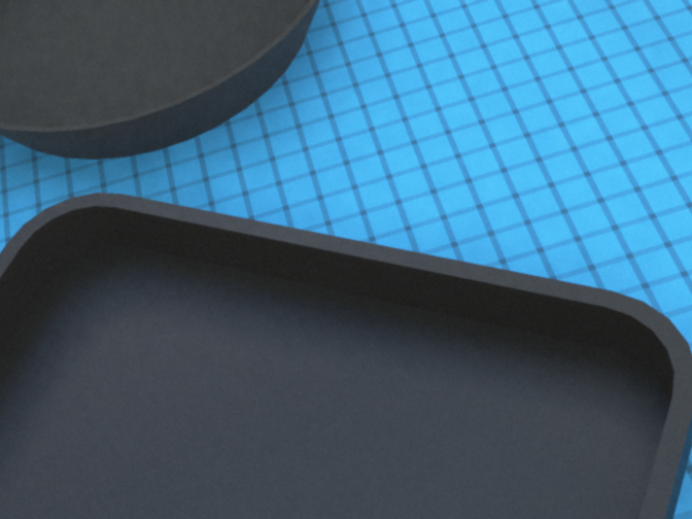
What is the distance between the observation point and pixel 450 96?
59.2cm

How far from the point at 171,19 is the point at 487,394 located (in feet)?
0.991

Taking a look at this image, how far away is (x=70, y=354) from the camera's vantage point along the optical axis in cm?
53.0

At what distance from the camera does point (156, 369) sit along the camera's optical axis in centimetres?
51.7

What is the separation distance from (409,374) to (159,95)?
22.4 cm

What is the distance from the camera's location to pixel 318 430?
483 mm

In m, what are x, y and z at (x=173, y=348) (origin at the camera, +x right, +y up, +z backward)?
(-0.075, -0.039, -0.522)

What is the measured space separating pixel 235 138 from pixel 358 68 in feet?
0.241

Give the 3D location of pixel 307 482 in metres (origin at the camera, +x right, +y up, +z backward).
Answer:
(-0.015, -0.087, -0.470)

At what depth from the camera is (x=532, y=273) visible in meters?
0.517

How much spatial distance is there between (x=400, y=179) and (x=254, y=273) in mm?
82

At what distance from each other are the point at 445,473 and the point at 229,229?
14.2 centimetres

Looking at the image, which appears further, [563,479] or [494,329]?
[494,329]

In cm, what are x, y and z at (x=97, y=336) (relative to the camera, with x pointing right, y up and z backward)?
(-11.0, -3.4, -53.4)

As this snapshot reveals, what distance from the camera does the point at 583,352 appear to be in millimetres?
484

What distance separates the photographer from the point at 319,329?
1.688 feet

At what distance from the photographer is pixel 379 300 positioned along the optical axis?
0.518m

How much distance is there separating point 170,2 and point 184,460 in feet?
0.963

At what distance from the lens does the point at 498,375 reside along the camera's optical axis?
1.589ft
